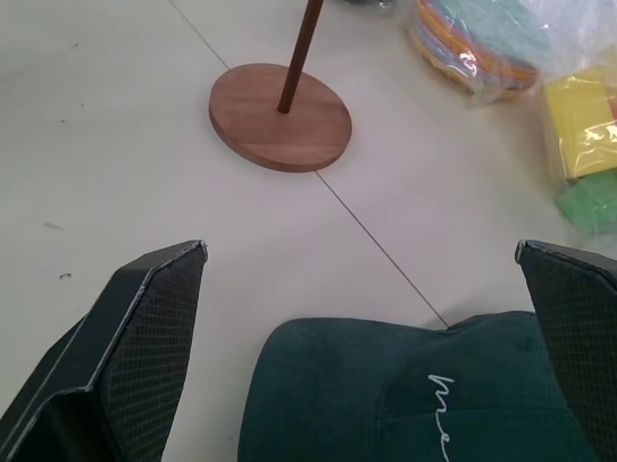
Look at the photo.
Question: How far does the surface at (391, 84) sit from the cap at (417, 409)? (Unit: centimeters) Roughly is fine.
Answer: 36 cm

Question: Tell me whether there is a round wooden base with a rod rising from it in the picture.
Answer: Yes, there is a round wooden base with a rod rising from it.

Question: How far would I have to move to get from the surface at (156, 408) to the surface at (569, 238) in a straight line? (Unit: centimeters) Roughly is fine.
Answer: 44 cm

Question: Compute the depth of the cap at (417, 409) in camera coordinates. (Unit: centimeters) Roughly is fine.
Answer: 21 cm

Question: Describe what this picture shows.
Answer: Between two black gripper fingers, a pale surface holds a dark green fabric item with white lettering, a round wooden base with a rod, and colourful items in clear plastic bags.

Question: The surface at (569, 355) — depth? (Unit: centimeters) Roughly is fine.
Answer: 8 cm

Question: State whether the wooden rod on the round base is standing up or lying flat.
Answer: Standing up

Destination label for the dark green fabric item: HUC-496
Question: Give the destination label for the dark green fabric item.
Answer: HUC-496

